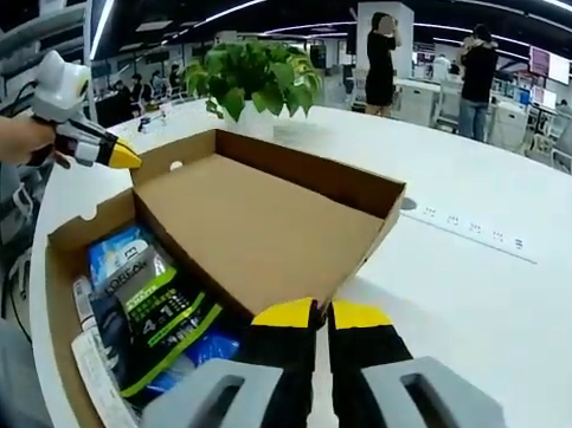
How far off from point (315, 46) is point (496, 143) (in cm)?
464.0

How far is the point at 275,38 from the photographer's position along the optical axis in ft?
17.111

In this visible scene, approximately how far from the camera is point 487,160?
52.2 cm

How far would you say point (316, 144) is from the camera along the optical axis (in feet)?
2.105

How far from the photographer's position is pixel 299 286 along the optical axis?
0.549ft

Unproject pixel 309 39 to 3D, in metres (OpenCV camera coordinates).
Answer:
(0.450, -4.261, 5.018)

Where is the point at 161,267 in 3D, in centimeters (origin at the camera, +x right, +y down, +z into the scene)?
(-13.0, 5.7, 23.2)

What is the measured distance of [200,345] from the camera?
157mm

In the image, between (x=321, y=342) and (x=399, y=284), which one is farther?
(x=399, y=284)

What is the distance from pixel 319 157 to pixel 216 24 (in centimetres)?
712.7

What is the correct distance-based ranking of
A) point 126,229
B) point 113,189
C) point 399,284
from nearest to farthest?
point 399,284 → point 126,229 → point 113,189

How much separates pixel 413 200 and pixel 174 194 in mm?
371

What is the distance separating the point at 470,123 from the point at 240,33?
236.94 inches

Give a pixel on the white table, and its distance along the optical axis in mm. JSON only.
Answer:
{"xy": [509, 277], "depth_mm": 219}

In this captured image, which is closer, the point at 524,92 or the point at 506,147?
the point at 506,147

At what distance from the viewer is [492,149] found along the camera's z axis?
1.949 ft

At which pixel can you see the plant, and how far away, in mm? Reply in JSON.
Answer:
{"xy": [255, 77], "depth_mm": 518}

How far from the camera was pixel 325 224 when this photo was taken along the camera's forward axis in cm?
21.8

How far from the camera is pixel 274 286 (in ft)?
0.550
